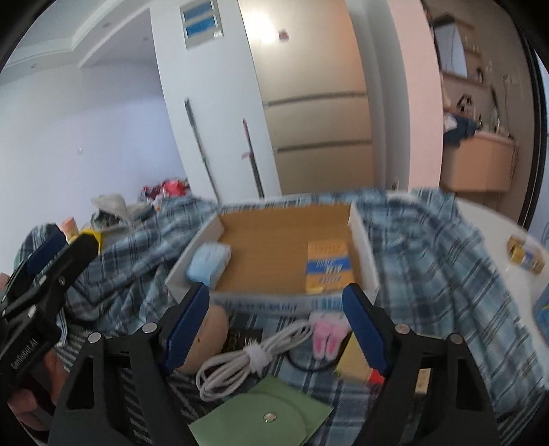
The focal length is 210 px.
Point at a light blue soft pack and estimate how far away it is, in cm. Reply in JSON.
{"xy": [209, 262], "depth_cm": 26.8}
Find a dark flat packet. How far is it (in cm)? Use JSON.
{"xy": [242, 340], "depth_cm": 17.8}
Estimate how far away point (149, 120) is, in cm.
252.5
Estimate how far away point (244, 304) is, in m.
0.211
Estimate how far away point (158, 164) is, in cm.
283.6
